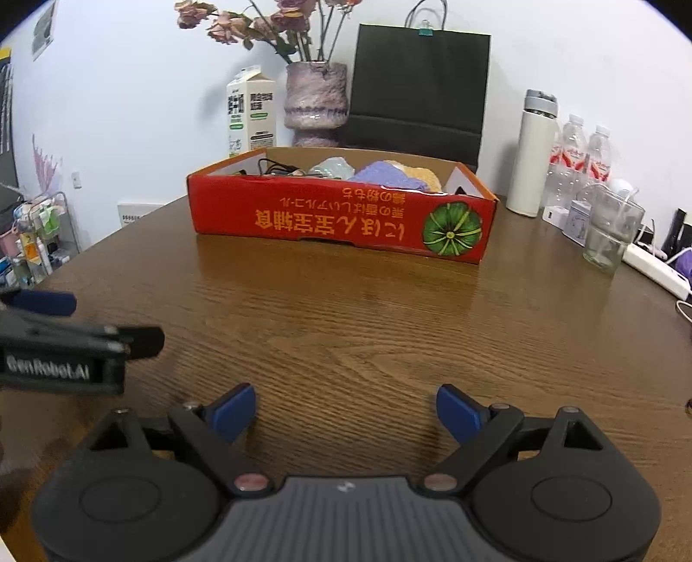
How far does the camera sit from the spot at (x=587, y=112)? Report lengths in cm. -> 43.1 cm
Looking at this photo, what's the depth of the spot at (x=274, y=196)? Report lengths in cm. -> 29.9 cm
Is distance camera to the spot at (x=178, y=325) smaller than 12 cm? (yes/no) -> no
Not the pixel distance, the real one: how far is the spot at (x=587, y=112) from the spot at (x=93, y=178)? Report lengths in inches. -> 66.7 in
